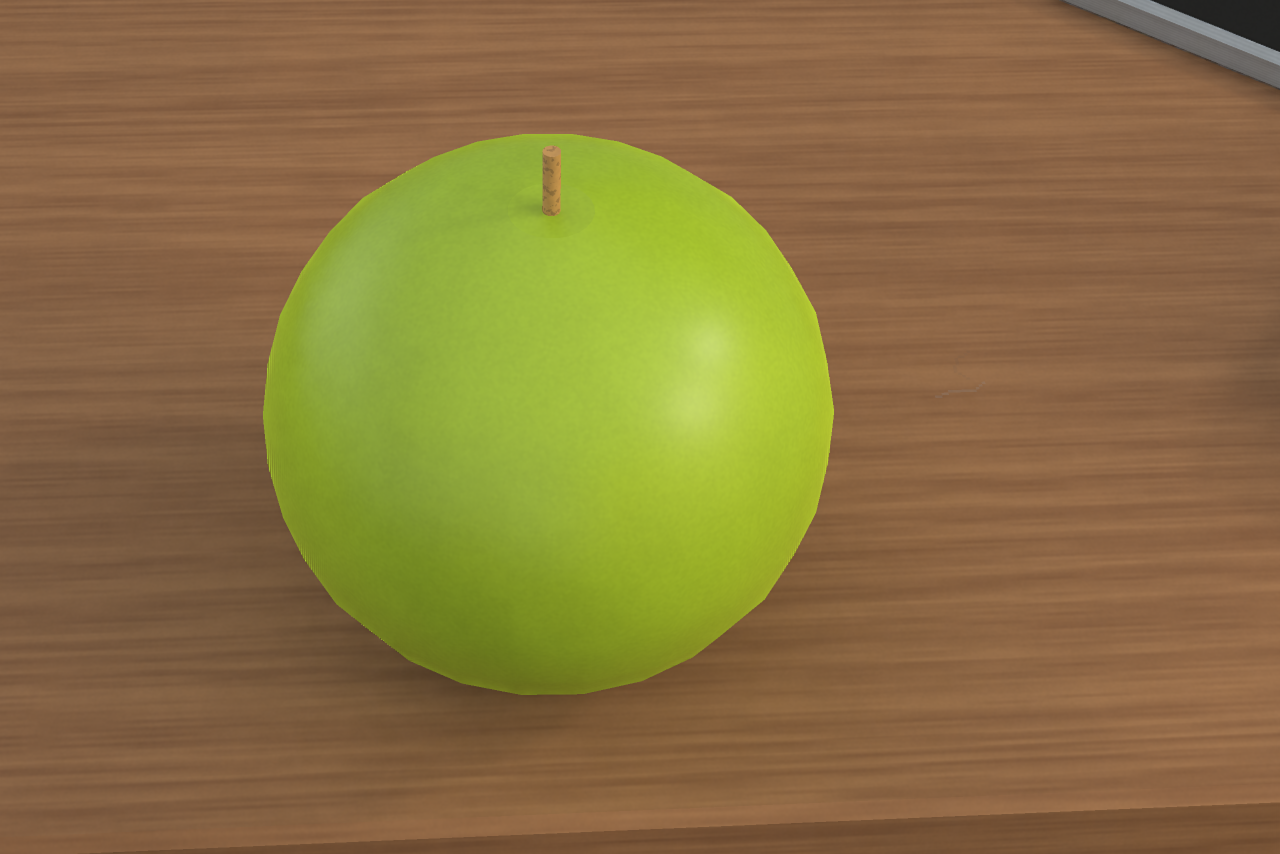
Input: Depth-wise, which is further back, the point at x=543, y=7 or the point at x=355, y=207?
Output: point at x=543, y=7
Input: Depth-wise, which is further back, the point at x=1241, y=25 or the point at x=895, y=646?
Output: point at x=1241, y=25
Input: Depth-wise, which is further back, the point at x=797, y=798 or the point at x=533, y=120?
Output: point at x=533, y=120
